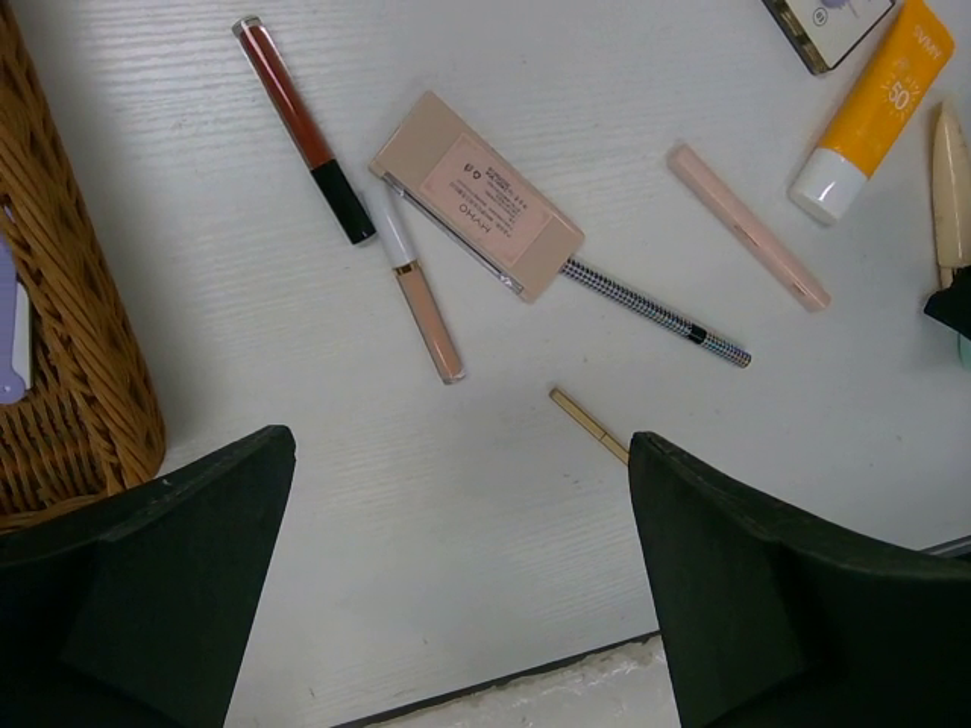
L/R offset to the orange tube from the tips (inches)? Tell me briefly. Roughly 8.2 inches to the right for the orange tube.
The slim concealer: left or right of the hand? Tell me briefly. Hmm, left.
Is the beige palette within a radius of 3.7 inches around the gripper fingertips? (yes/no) No
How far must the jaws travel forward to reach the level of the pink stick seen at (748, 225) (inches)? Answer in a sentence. That'd be 7.3 inches.
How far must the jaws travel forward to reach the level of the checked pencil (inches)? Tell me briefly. Estimated 5.8 inches.
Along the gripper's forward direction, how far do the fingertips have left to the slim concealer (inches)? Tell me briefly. Looks like 5.2 inches.
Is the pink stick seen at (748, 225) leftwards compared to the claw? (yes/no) No
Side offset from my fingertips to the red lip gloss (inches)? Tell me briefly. About 3.0 inches to the left, I think.
